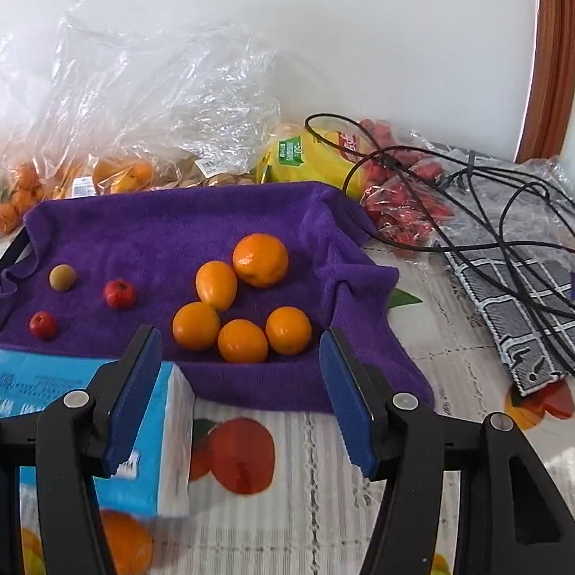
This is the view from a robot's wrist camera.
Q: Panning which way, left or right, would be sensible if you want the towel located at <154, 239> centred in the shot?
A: Left.
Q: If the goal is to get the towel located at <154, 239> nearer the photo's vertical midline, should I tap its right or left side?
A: Left.
